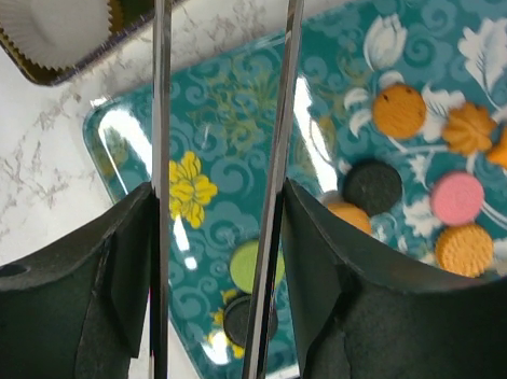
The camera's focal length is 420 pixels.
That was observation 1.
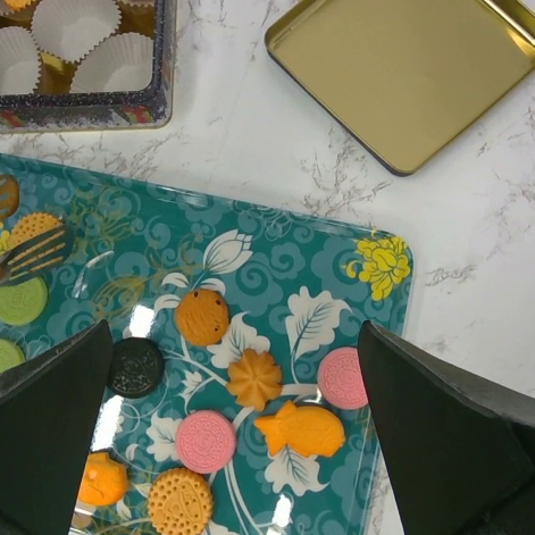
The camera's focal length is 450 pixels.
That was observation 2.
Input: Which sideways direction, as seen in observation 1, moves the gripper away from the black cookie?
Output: Left
